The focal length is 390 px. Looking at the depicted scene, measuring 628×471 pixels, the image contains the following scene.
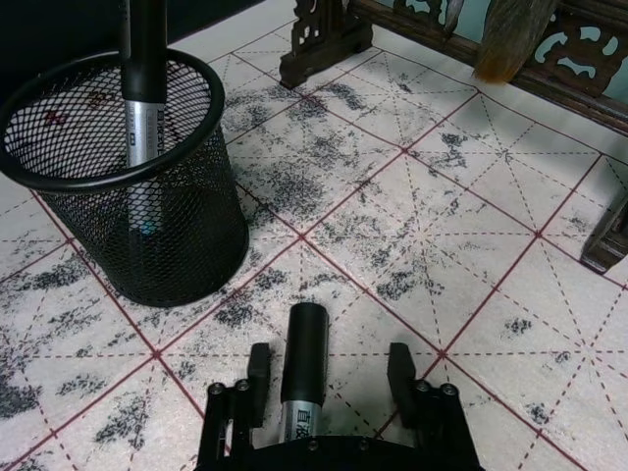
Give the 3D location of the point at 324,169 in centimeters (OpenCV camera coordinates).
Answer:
(0.9, -4.5, 26.1)

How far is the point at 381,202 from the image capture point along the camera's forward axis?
0.798ft

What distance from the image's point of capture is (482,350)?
0.188 m

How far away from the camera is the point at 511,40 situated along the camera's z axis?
7.66 inches

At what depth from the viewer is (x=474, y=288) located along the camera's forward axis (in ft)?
0.679

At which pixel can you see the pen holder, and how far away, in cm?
[178, 236], 16.6 cm

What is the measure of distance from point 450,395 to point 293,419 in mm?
63

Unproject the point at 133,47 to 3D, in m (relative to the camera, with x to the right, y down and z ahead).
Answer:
(-0.072, -0.076, 0.155)

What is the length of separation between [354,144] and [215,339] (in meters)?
0.162

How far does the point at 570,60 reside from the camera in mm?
208

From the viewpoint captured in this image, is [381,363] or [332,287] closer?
[381,363]

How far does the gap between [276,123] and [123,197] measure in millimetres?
174

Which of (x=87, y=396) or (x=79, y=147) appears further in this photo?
(x=79, y=147)

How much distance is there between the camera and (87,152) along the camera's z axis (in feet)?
0.677

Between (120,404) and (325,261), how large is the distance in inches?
4.80

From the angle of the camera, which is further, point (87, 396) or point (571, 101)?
point (571, 101)

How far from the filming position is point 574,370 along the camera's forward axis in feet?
0.593

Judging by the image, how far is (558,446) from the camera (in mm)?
163
